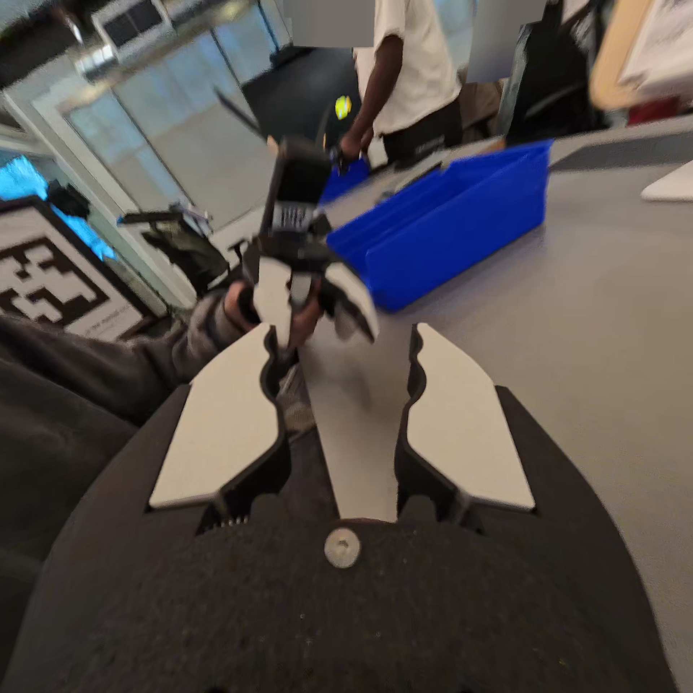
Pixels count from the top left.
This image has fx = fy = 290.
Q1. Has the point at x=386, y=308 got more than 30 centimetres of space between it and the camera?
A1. yes

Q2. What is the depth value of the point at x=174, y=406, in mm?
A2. 82

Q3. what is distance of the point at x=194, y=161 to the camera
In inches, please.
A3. 165.8

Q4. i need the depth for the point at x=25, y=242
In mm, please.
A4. 523

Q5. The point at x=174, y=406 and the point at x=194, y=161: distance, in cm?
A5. 538.7

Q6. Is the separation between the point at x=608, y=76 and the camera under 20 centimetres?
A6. no

